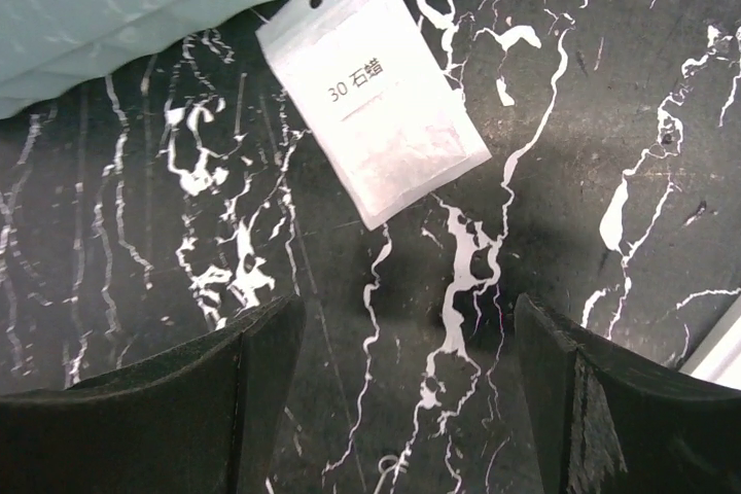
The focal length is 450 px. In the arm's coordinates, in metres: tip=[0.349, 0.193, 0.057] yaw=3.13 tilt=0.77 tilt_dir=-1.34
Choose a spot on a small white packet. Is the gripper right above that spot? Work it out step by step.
Small white packet: pixel (348, 56)
Spot straight below the gripper: (432, 280)
Offset right in the picture ≈ -0.032 m
Offset up in the picture ≈ 0.091 m
Picture right, in the arm's axes = (cos(yaw), sin(yaw)) = (cos(3.13), sin(3.13)) = (-1.000, 0.012)
Picture up, in the arm's axes = (-sin(yaw), cos(yaw)) = (-0.012, -1.000)
Move = offset right × picture right + offset up × picture up = -0.032 × (-1.000, 0.012) + 0.091 × (-0.012, -1.000) = (0.031, -0.091) m
Goal = tip + move = (0.349, 0.193) + (0.031, -0.091) = (0.380, 0.102) m
Distance to move = √(0.031² + (-0.091)²) = 0.096 m
Lined up (within 0.02 m)? 0.096 ≥ 0.02, so no
